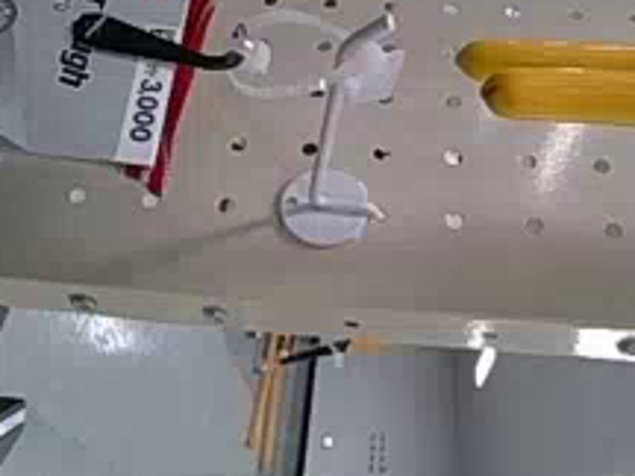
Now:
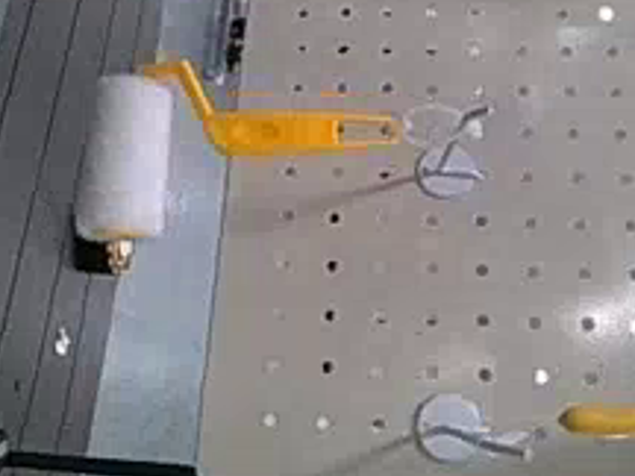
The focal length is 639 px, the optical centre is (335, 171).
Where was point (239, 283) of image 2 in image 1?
hidden
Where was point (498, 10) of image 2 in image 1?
out of view
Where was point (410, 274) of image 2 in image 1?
[295, 51]
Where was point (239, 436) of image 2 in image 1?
[31, 210]
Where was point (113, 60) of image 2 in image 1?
hidden
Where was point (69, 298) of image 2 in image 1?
out of view
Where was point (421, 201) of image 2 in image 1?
out of view
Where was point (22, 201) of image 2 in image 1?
out of view
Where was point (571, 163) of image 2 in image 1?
out of view
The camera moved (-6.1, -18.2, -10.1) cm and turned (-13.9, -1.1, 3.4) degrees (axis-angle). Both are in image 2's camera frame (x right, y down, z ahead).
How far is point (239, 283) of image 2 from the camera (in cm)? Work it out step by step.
In image 1: hidden, so can't triangulate
Estimated depth ≈ 37.4 cm
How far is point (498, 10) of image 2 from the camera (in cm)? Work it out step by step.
In image 1: out of view, so can't triangulate
Estimated depth ≈ 42.6 cm
